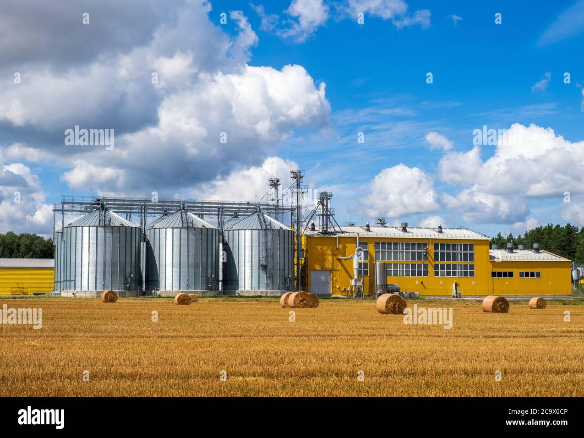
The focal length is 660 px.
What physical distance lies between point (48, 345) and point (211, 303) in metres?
34.3

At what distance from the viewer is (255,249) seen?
2973 inches

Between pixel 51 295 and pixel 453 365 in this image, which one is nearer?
pixel 453 365

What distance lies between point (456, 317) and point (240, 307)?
1608 cm

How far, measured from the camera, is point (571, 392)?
11.9 metres

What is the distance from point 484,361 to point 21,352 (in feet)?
38.3

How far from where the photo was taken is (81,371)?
45.2 feet

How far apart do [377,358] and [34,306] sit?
33.8 meters

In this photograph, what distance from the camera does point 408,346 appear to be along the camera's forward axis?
63.0ft

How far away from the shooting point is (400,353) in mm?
17122

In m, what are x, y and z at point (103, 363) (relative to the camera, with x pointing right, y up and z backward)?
(-4.26, -3.27, -14.85)

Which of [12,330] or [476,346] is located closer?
[476,346]

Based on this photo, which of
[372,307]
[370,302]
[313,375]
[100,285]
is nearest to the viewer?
[313,375]

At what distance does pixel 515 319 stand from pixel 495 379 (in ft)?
72.1

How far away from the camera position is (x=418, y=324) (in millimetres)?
29150

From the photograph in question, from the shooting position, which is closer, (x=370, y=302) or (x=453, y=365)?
(x=453, y=365)

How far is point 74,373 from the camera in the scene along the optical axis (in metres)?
13.6

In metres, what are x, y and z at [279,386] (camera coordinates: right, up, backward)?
(-0.24, -3.14, -12.31)

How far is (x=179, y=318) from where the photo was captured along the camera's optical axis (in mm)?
31896

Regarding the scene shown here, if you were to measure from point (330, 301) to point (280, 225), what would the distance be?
19.1m

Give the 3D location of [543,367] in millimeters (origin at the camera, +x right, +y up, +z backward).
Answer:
(5728, -3392, -14963)

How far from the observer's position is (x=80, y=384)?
12.3 meters
